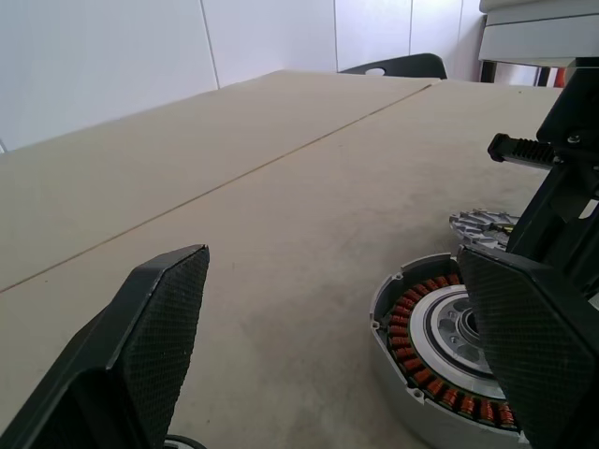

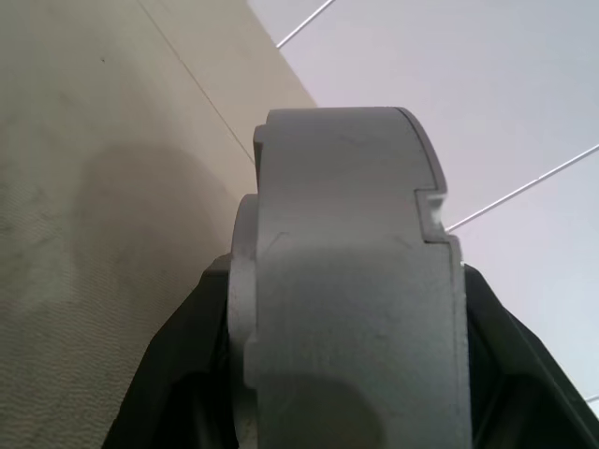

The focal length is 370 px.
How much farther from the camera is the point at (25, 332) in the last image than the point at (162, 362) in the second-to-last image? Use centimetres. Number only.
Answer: 2.5
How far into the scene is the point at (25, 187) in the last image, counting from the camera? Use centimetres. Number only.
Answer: 11.8
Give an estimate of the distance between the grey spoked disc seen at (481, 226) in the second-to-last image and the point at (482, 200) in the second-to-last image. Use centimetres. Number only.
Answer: 7.6
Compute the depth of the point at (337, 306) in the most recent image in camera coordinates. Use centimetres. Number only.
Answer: 6.1
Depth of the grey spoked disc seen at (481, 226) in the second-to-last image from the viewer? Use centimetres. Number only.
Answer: 20.9
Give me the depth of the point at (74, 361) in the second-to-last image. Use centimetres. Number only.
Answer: 5.7
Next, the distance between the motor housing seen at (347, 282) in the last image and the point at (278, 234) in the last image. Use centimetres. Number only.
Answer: 1.4
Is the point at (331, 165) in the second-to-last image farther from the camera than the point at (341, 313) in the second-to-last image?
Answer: Yes
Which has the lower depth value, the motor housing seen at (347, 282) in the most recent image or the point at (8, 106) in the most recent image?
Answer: motor housing seen at (347, 282) in the most recent image
